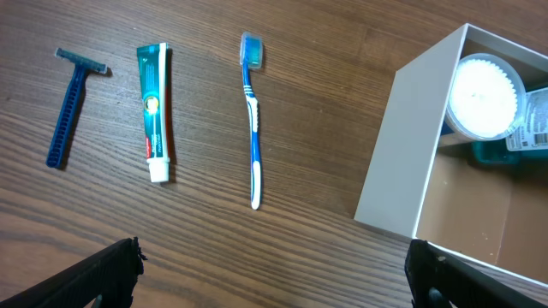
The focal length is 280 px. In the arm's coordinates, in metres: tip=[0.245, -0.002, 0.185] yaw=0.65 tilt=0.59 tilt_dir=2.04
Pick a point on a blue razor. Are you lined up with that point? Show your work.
Blue razor: at (84, 64)
Spot straight below the gripper: (249, 209)
Error right in the image ~ -0.169 m
Error up in the image ~ 0.144 m
Image right, in the arm's axes = (cos(yaw), sin(yaw)) = (cos(0.65), sin(0.65)) = (0.796, 0.605)
Image up, in the arm's axes = (-sin(yaw), cos(yaw)) = (-0.605, 0.796)
Move = error right * image right + error up * image up = -0.169 * (0.796, 0.605) + 0.144 * (-0.605, 0.796) = (-0.222, 0.012) m
New position = tip + move = (0.245, -0.002) + (-0.222, 0.012) = (0.023, 0.010) m
Distance to move = sqrt((-0.222)**2 + 0.012**2) = 0.222 m
Lined up (within 0.02 m)? 0.222 >= 0.02, so no
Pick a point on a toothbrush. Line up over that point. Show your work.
Toothbrush: at (252, 42)
Spot straight below the gripper: (249, 209)
Error right in the image ~ -0.002 m
Error up in the image ~ 0.180 m
Image right, in the arm's axes = (cos(yaw), sin(yaw)) = (cos(0.65), sin(0.65)) = (0.796, 0.605)
Image up, in the arm's axes = (-sin(yaw), cos(yaw)) = (-0.605, 0.796)
Move = error right * image right + error up * image up = -0.002 * (0.796, 0.605) + 0.180 * (-0.605, 0.796) = (-0.110, 0.142) m
New position = tip + move = (0.245, -0.002) + (-0.110, 0.142) = (0.135, 0.140) m
Distance to move = sqrt((-0.110)**2 + 0.142**2) = 0.180 m
Lined up before the move (within 0.02 m)? 0.180 >= 0.02, so no
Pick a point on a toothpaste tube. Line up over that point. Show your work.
Toothpaste tube: at (151, 54)
Spot straight below the gripper: (249, 209)
Error right in the image ~ -0.105 m
Error up in the image ~ 0.159 m
Image right, in the arm's axes = (cos(yaw), sin(yaw)) = (cos(0.65), sin(0.65)) = (0.796, 0.605)
Image up, in the arm's axes = (-sin(yaw), cos(yaw)) = (-0.605, 0.796)
Move = error right * image right + error up * image up = -0.105 * (0.796, 0.605) + 0.159 * (-0.605, 0.796) = (-0.180, 0.063) m
New position = tip + move = (0.245, -0.002) + (-0.180, 0.063) = (0.065, 0.061) m
Distance to move = sqrt((-0.180)**2 + 0.063**2) = 0.191 m
Lined up before the move (within 0.02 m)? 0.191 >= 0.02, so no
